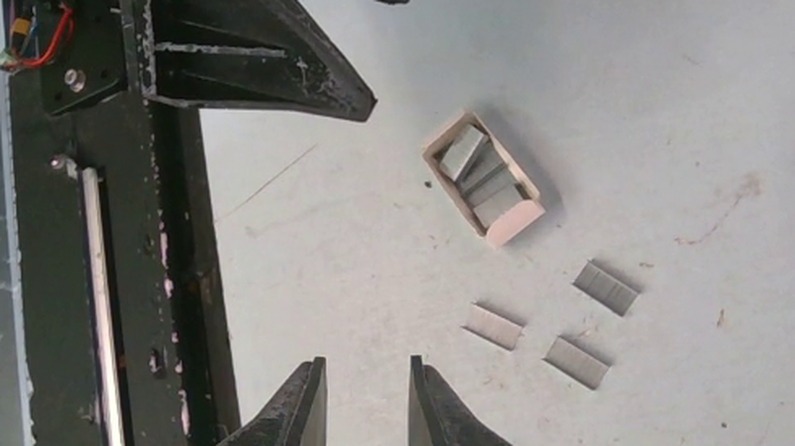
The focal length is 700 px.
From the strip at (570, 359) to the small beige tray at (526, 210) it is 7.0 centimeters.
